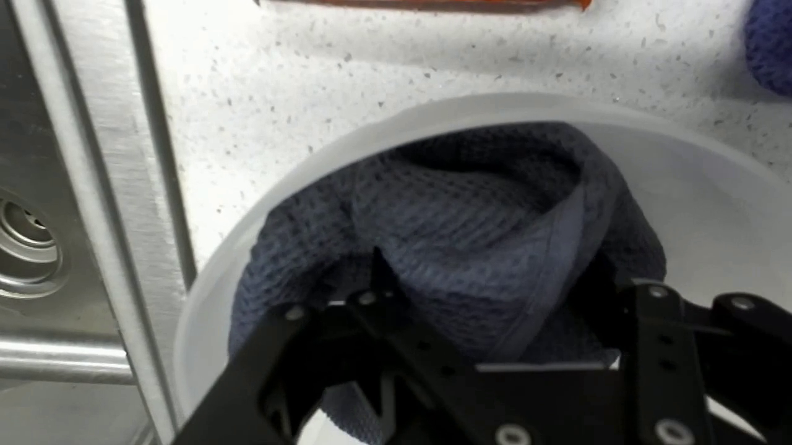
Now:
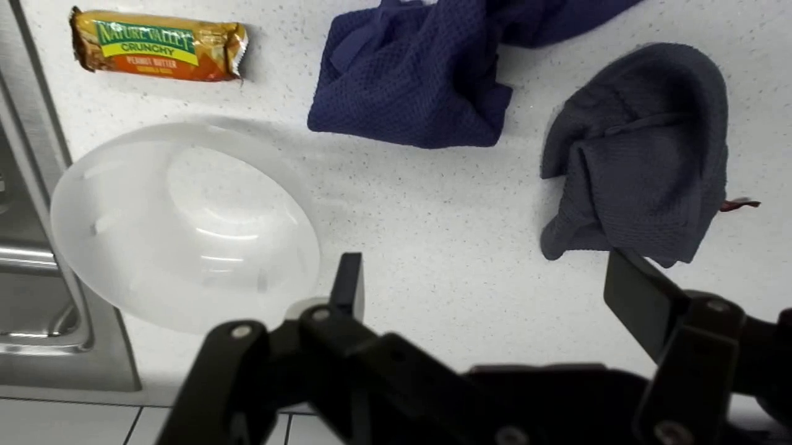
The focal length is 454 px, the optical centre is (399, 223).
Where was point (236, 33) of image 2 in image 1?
out of view
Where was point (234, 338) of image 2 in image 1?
on the gripper
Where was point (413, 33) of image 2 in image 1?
out of view
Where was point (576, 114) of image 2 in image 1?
out of view
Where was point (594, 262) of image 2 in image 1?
out of view
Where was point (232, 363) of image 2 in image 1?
on the gripper
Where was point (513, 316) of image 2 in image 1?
out of view
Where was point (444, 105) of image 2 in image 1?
out of view
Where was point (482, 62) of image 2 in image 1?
out of view
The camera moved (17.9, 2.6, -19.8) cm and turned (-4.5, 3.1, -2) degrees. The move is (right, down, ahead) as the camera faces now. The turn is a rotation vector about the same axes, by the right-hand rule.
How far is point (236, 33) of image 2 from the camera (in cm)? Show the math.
In image 1: out of view, so can't triangulate
Depth ~ 33.0 cm
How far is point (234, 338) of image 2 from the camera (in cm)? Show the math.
In image 1: it moves with the camera, so can't triangulate
Depth ~ 10.5 cm
